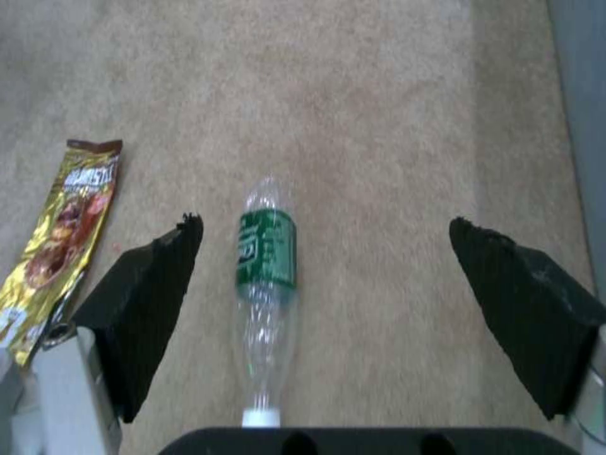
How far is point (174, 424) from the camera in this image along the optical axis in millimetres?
274

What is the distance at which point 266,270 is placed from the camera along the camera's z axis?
0.265 m

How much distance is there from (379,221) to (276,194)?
13.1 cm

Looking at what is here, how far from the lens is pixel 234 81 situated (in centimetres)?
44.5

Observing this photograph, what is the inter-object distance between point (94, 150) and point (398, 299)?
385 millimetres

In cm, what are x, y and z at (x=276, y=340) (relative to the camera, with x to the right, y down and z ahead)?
(-2.4, 7.4, 27.1)

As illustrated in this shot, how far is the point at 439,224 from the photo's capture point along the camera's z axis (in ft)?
1.157

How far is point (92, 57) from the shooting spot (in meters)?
0.466

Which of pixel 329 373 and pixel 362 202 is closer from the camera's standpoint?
pixel 329 373

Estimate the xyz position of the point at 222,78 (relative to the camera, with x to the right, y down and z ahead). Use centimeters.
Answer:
(-11.9, -16.5, 44.7)

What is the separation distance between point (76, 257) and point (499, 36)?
2.045ft

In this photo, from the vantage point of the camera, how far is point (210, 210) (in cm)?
36.0

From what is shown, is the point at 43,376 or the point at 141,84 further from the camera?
the point at 141,84

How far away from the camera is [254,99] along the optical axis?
43.0 cm

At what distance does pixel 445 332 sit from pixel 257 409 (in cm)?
19.1

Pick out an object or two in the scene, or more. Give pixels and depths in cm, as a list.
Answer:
- carpet (378, 94): 43.3 cm

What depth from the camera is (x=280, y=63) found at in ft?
1.505

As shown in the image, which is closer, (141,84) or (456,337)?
(456,337)
